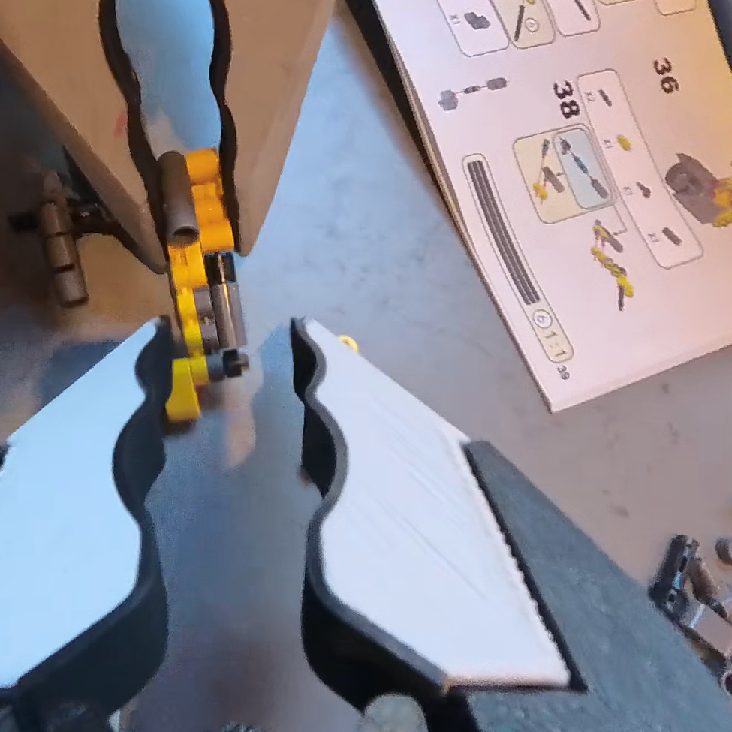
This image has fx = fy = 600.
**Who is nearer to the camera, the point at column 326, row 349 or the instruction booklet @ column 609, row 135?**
point at column 326, row 349

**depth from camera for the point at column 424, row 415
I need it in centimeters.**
10.7

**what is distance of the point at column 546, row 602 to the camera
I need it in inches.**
3.0

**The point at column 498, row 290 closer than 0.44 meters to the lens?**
yes

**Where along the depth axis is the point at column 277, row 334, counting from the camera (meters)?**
0.169

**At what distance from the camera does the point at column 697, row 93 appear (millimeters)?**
246

